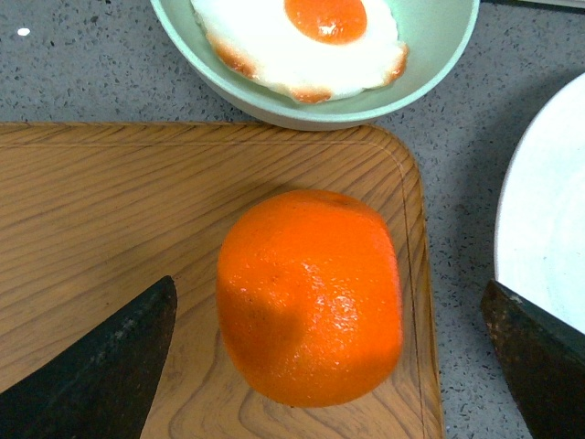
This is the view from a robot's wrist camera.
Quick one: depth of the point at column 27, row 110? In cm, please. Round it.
around 17cm
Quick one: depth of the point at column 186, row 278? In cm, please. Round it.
around 16cm
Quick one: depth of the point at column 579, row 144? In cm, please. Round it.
around 18cm
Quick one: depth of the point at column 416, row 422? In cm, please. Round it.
around 16cm
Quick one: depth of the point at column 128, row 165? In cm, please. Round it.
around 16cm
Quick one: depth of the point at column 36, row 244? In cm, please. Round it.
around 15cm
